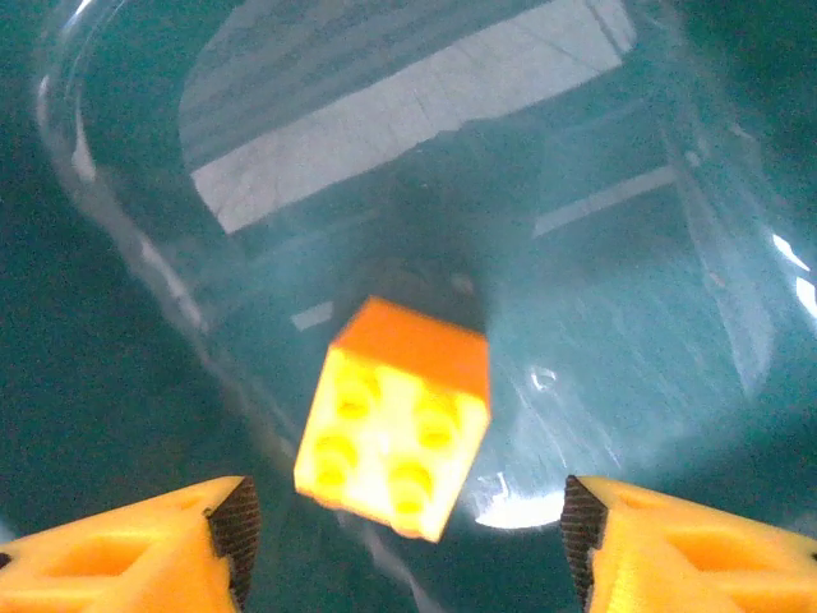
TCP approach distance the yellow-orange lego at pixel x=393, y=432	0.9 centimeters.
